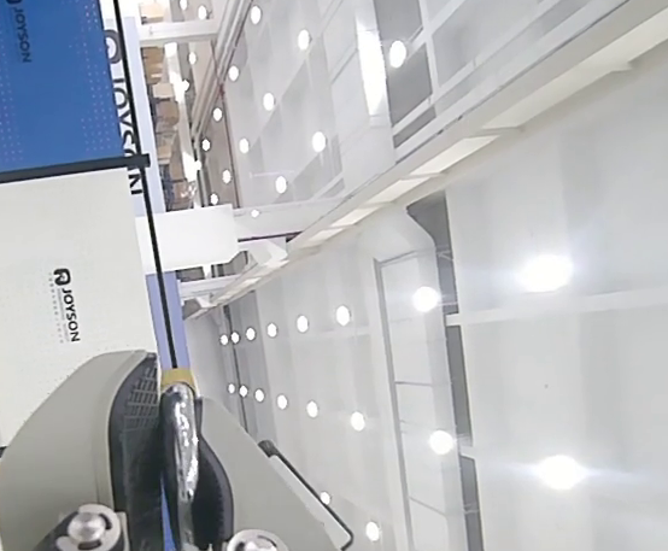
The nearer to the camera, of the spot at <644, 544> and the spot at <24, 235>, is the spot at <24, 235>.
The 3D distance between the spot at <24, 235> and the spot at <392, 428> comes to 17.8 feet.
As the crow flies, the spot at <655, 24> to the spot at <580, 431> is 9.5 feet.
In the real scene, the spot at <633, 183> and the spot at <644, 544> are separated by 8.8 feet, point to point.
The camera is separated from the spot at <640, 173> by 15.4 feet.
